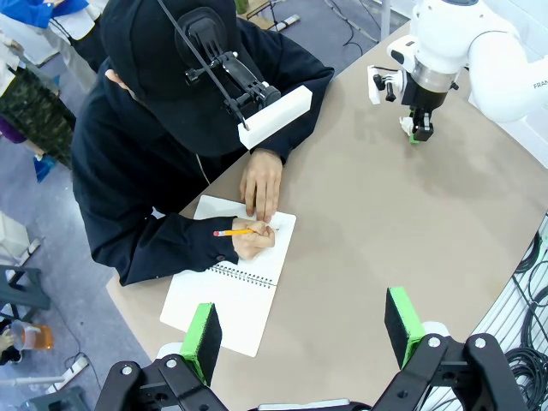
Next, the distance between the surface at [318, 199] and the surface at [308, 228]. Report lengths in cm. Spell it out.
Six centimetres
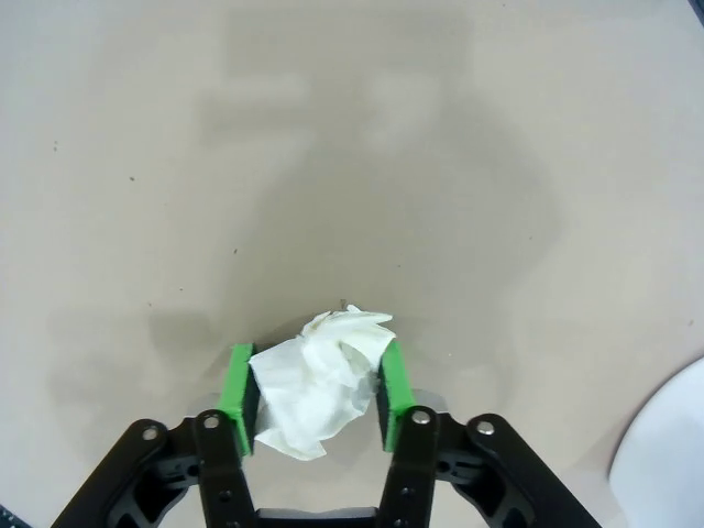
Next, the distance between the surface at [493, 107] and the surface at [651, 254]. Report lengths in cm. Spell it out.
Ten centimetres
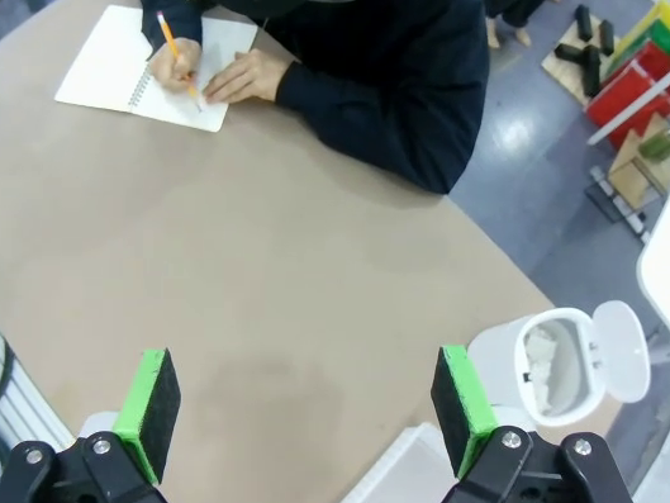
Next, the distance between the surface at [393, 471] and the surface at [664, 48]. Report lengths in cm. Spell it out.
Two hundred forty-four centimetres
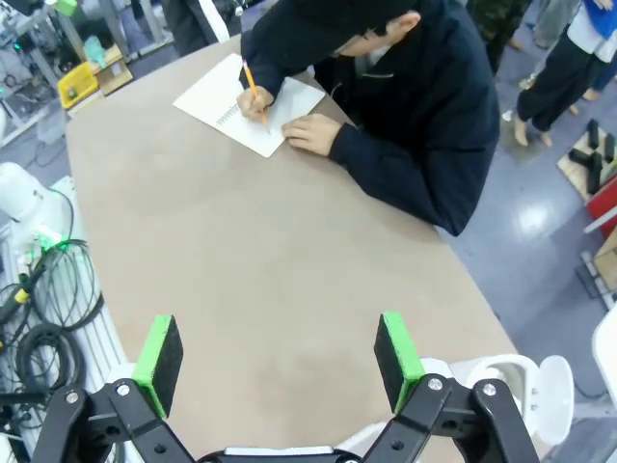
Next, the distance between the surface at [205, 101] and the surface at [94, 318]. Report lengths in cm. Spell it out.
Fifty-six centimetres
